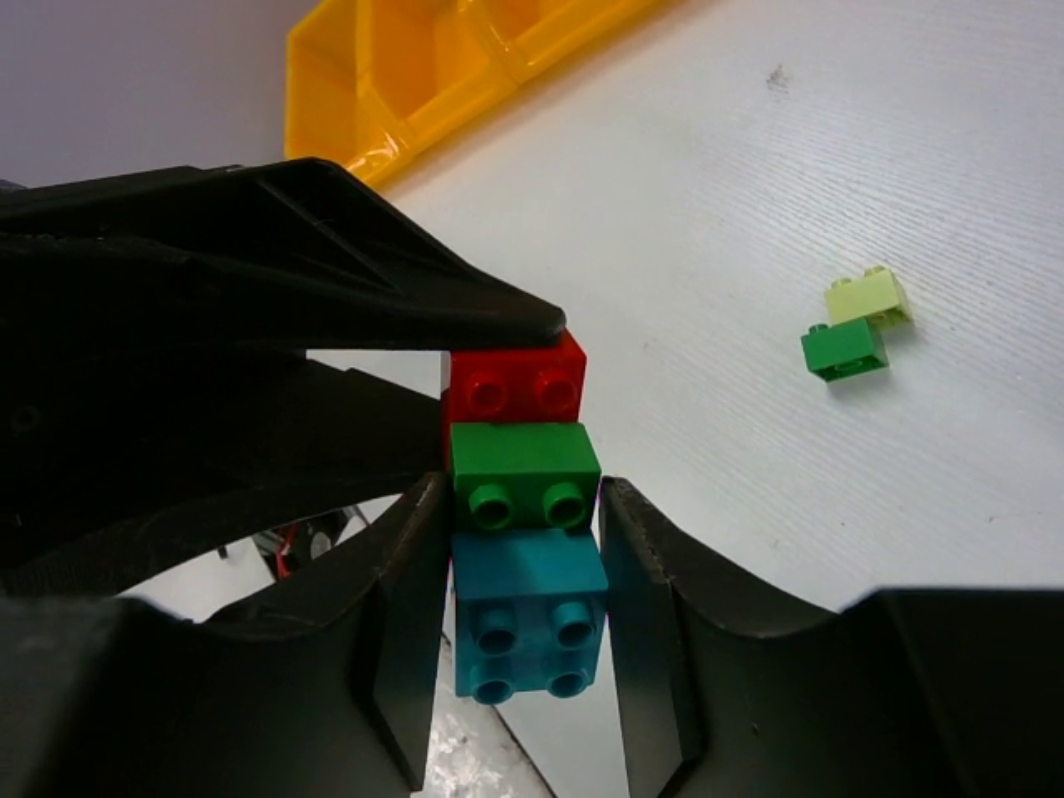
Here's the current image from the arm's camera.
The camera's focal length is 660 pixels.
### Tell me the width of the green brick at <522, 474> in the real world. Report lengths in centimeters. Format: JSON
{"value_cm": 3.1}

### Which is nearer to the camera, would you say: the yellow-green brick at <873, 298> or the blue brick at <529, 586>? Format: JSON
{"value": "blue brick"}

